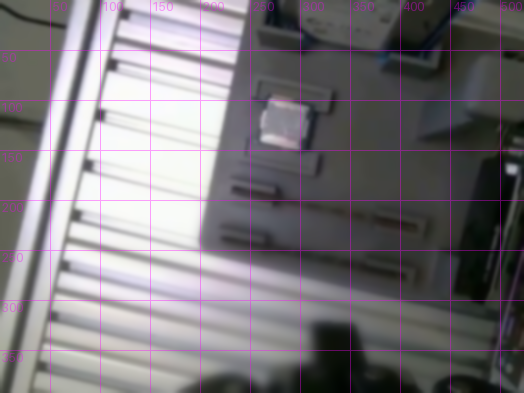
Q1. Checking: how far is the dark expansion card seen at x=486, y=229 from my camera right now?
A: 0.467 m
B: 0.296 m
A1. B

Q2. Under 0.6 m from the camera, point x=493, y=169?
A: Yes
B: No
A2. A

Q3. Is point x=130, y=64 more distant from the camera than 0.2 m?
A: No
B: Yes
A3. B

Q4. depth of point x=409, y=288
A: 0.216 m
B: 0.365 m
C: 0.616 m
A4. B

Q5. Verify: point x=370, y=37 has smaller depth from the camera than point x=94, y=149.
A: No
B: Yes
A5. B

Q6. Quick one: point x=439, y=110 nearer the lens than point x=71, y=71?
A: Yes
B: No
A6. A

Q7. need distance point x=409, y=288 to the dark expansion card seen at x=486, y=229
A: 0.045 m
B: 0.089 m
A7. B

